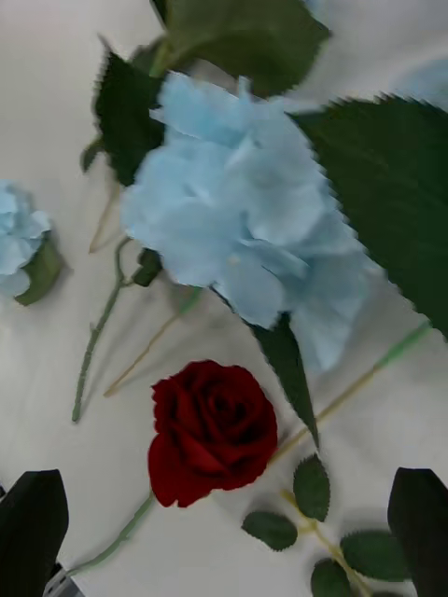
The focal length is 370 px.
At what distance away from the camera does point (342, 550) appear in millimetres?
234

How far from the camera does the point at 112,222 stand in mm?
339

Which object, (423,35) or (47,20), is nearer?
(423,35)

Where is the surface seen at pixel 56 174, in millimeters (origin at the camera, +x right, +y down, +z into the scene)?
(-170, -131, 382)

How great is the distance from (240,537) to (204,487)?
7.4 cm

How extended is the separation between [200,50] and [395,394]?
25.4 centimetres

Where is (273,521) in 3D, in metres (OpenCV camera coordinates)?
(0.038, 0.157, 0.257)

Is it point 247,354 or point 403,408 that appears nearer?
point 403,408

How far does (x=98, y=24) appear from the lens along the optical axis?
349mm

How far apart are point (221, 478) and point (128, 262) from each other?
0.639 feet

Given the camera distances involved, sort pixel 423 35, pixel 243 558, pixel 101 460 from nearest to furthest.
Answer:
pixel 423 35 → pixel 243 558 → pixel 101 460

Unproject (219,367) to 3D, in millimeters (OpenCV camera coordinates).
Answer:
(0, 49, 266)

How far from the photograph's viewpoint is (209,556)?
0.287 meters

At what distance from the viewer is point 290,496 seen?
25.2cm

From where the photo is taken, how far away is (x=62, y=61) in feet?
1.236

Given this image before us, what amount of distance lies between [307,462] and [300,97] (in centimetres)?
24.6

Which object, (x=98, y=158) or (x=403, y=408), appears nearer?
(x=403, y=408)

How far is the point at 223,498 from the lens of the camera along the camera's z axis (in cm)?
28.0

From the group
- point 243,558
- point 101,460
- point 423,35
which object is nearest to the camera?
point 423,35

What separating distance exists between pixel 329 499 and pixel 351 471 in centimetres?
2.5

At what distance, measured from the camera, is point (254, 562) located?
267 millimetres

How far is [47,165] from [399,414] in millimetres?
400

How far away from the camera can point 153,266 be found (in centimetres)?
26.7
